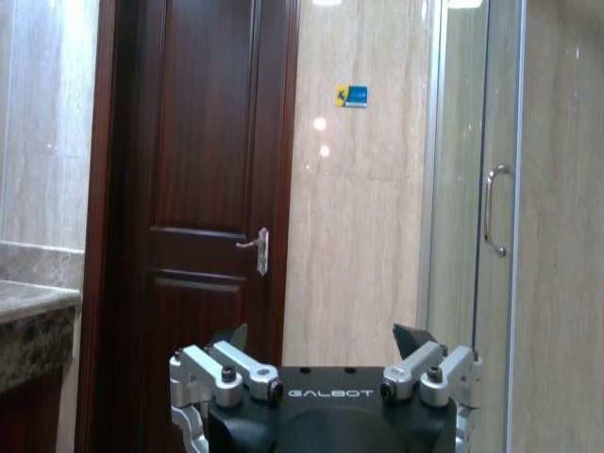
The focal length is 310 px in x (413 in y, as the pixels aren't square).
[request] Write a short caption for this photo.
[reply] A robot gripper faces a dark wooden door and a glass door in a room with stone-look walls.
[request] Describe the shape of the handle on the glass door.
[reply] It is a vertical bar whose ends bend in toward the glass, like a letter D.
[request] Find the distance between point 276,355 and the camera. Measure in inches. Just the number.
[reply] 45.8
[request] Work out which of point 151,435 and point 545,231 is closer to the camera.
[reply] point 545,231
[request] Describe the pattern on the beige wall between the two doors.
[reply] The glossy beige wall has faint, streaky veining like that of natural stone.
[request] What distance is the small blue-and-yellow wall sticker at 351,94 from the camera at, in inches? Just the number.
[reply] 47.6
